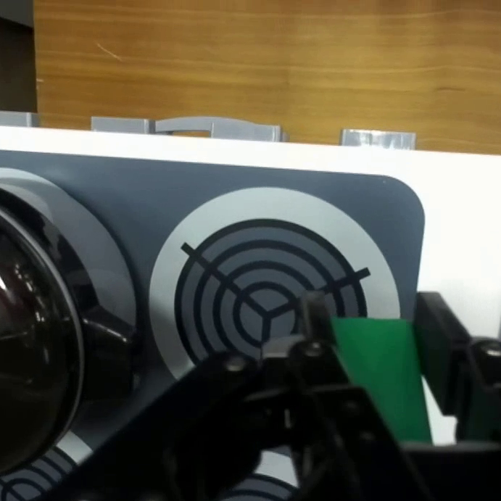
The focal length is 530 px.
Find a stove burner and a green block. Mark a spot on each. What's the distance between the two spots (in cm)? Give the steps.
Stove burner: pixel (264, 262), depth ≈ 24.3 cm
Green block: pixel (376, 346), depth ≈ 16.3 cm
Offset across the image ≈ 4.5 cm
Depth offset = 24.3 - 16.3 = 8.0 cm
Distance = √(offset across the image² + depth offset²) = √(4.5² + 8.0²) = 9.2 cm
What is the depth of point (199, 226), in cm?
24.5
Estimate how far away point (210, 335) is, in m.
0.258
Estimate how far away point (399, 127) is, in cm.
70.8
